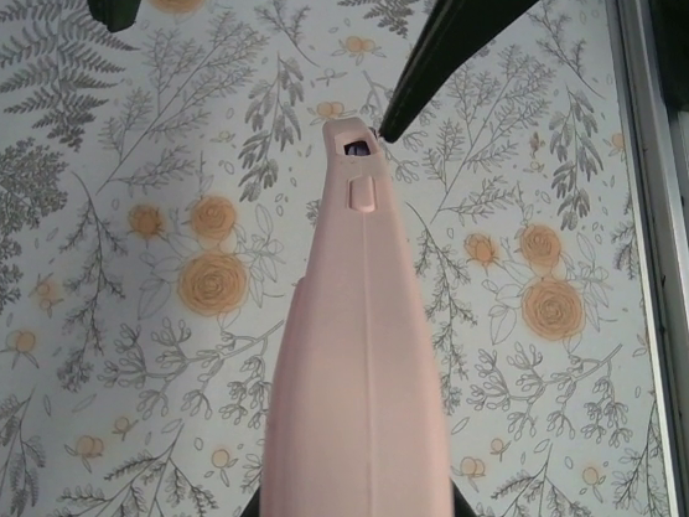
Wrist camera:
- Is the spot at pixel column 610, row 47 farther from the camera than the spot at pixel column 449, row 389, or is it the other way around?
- the spot at pixel column 610, row 47
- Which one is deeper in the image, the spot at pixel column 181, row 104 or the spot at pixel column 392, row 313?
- the spot at pixel column 181, row 104
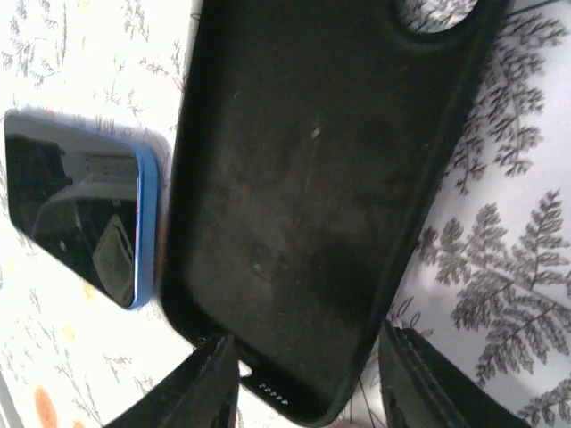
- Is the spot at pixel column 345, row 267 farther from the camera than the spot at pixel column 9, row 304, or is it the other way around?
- the spot at pixel column 9, row 304
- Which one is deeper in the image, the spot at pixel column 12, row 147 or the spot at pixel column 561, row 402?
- the spot at pixel column 12, row 147
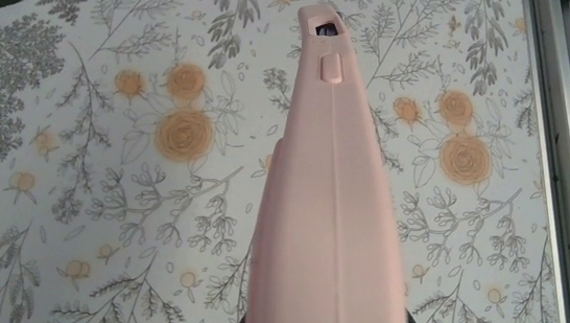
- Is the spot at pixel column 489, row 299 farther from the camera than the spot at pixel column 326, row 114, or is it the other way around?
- the spot at pixel column 489, row 299
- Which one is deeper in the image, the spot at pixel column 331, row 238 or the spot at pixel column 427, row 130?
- the spot at pixel column 427, row 130
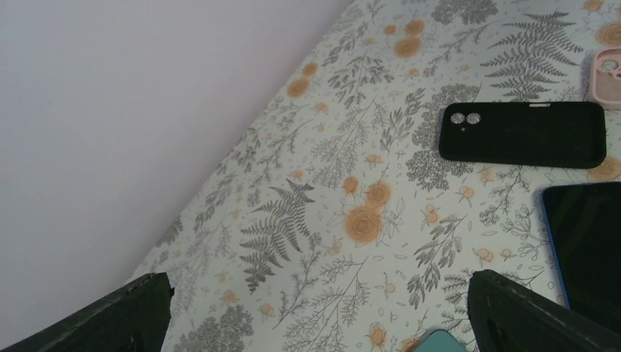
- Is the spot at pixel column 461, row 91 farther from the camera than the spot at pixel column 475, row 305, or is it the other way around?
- the spot at pixel column 461, row 91
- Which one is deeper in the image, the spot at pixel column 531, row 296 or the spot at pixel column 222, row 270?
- the spot at pixel column 222, row 270
